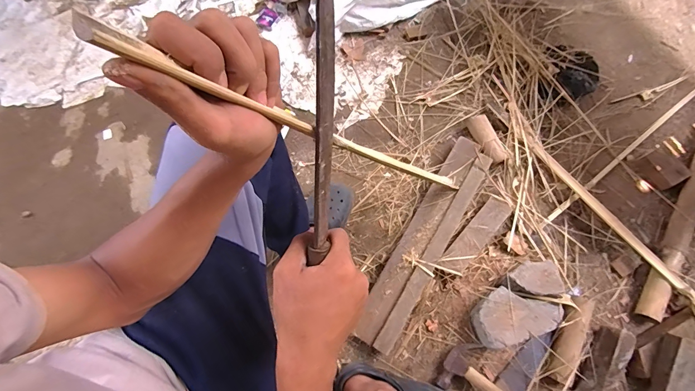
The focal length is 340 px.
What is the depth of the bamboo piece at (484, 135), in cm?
87.5
